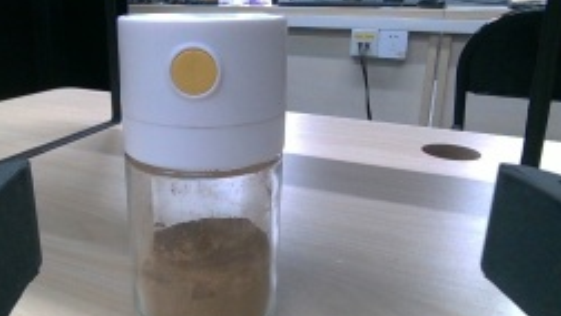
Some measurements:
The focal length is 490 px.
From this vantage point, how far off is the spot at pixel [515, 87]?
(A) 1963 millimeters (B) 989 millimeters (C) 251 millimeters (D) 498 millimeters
(B) 989 millimeters
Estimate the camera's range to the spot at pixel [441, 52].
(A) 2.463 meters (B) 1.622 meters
(B) 1.622 meters
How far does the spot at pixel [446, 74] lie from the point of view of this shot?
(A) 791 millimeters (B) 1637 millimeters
(B) 1637 millimeters
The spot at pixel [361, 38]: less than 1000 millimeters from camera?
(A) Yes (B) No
(B) No
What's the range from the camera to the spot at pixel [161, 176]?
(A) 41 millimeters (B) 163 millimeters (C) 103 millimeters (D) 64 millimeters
(B) 163 millimeters
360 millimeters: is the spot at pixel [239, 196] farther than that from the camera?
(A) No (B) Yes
(A) No
